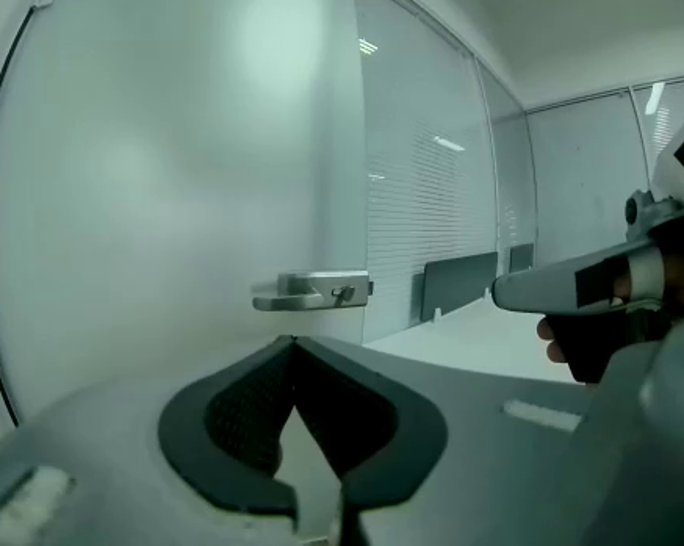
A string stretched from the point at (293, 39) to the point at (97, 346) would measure 97.1 centimeters.
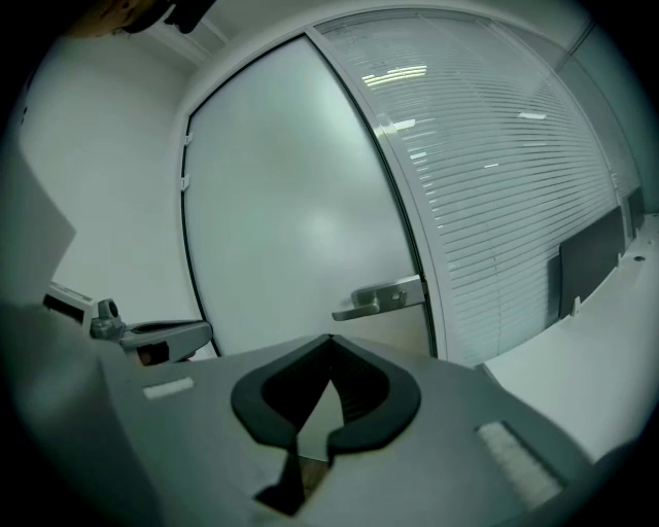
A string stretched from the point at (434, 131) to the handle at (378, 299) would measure 45.6 centimeters.
